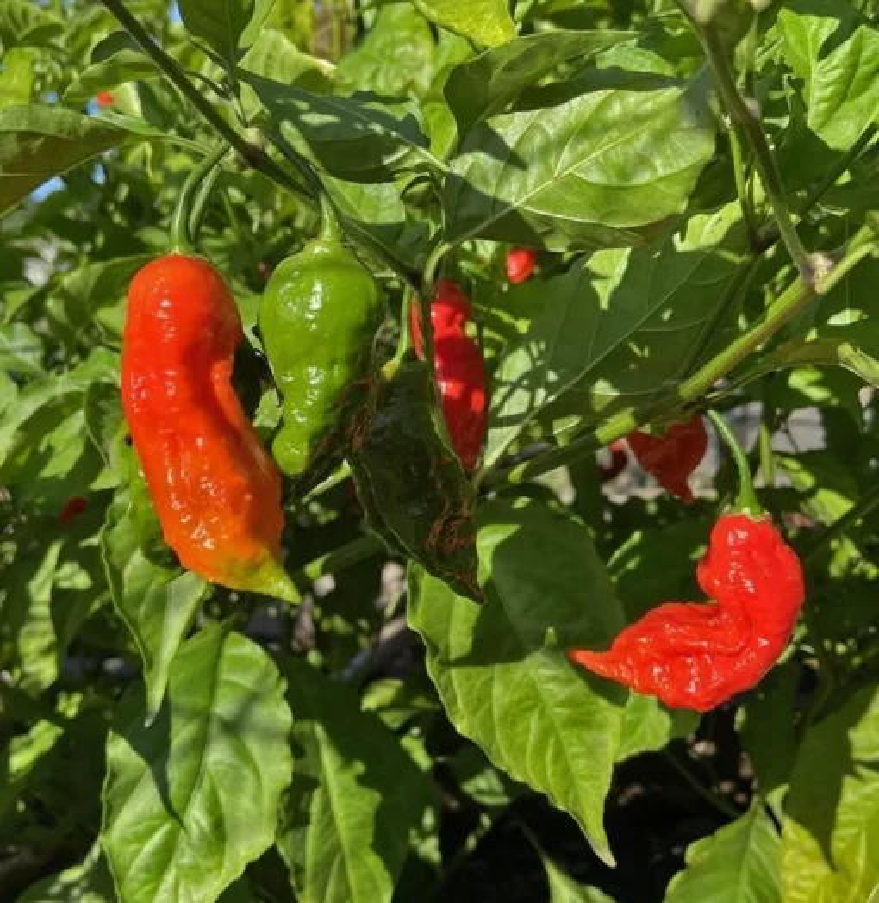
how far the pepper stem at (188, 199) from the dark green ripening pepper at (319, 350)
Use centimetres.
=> About 4.1cm
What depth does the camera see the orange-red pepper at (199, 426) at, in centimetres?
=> About 35.9cm
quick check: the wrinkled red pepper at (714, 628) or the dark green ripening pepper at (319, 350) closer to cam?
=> The dark green ripening pepper
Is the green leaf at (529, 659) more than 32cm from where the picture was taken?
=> Yes
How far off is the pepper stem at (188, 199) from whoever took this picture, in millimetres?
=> About 356mm
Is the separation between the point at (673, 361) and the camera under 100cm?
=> Yes
